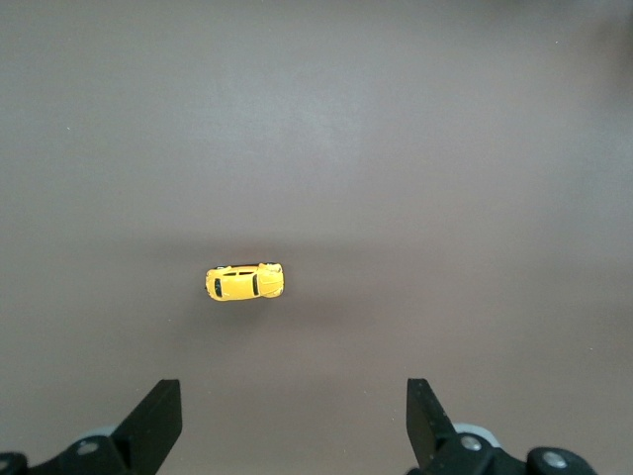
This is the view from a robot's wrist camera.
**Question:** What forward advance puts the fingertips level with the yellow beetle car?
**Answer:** 0.346 m

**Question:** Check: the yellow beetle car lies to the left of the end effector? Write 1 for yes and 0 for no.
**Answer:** 1

